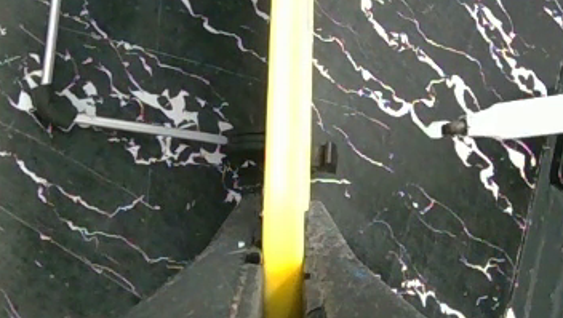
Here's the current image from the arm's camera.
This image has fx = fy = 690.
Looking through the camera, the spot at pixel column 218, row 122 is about 0.393 meters away.
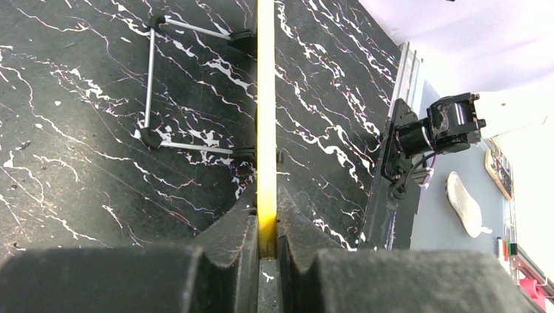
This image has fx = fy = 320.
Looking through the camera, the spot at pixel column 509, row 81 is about 0.757 meters away.
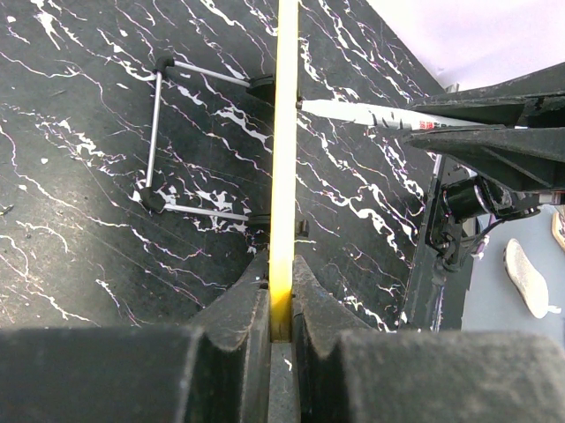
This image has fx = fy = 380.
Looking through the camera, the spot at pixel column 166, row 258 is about 0.328 meters away.
